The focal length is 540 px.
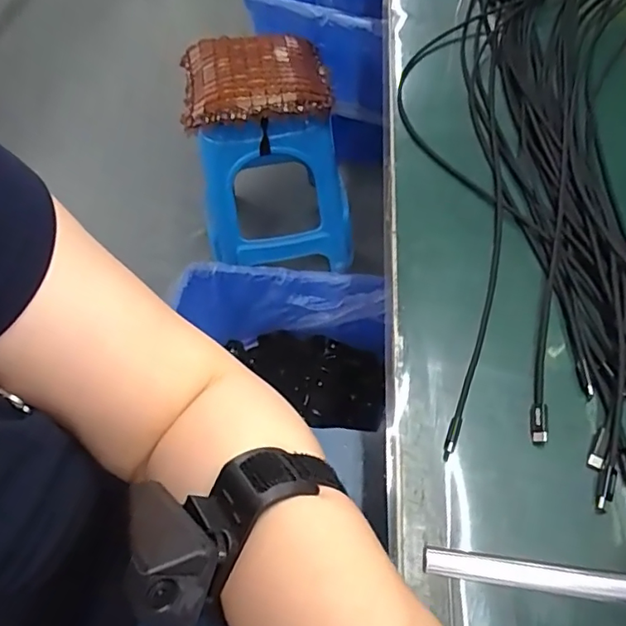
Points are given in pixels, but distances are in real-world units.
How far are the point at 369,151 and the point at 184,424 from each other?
123.9 cm

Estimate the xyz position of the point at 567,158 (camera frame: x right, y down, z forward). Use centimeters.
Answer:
(23.0, -13.9, 48.5)

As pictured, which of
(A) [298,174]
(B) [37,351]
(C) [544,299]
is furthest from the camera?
(A) [298,174]

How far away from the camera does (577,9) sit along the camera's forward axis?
2.181 feet

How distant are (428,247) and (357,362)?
81.3 cm

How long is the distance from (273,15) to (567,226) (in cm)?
94.8

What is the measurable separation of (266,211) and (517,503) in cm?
130.4

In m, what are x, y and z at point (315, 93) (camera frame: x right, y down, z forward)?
(0.005, -0.416, 1.017)

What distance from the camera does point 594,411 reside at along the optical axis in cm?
35.5

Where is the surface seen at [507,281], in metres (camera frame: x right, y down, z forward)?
(0.153, -0.025, 0.424)

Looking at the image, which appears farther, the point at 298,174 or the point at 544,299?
the point at 298,174

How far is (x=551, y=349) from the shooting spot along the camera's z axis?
389 millimetres

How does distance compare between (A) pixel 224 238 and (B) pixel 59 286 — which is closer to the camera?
(B) pixel 59 286

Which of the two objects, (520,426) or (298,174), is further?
(298,174)

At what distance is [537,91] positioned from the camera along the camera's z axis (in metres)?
0.548

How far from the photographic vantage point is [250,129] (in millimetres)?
1021

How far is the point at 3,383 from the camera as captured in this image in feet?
0.762

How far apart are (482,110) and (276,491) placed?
18.41 inches

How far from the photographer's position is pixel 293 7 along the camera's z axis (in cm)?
110.8

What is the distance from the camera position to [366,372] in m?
1.240

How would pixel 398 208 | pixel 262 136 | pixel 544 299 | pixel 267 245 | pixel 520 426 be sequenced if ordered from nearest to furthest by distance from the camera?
pixel 520 426 < pixel 544 299 < pixel 398 208 < pixel 262 136 < pixel 267 245

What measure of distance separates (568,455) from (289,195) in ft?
4.190

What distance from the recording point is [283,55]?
1051mm
